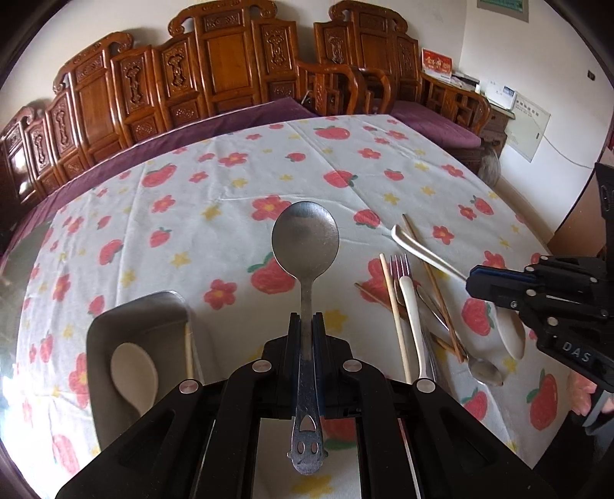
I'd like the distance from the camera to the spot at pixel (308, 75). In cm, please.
81.2 centimeters from the camera.
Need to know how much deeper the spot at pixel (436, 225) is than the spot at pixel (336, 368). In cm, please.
My estimate is 21.5 centimeters.
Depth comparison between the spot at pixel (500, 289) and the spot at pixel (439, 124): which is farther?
The spot at pixel (439, 124) is farther.
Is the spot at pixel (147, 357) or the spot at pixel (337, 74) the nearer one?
Going with the spot at pixel (147, 357).
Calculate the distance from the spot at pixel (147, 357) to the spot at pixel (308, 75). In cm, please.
That's roughly 113.0 centimeters.
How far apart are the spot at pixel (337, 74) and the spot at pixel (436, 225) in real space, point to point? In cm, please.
I get 70.0 centimeters.
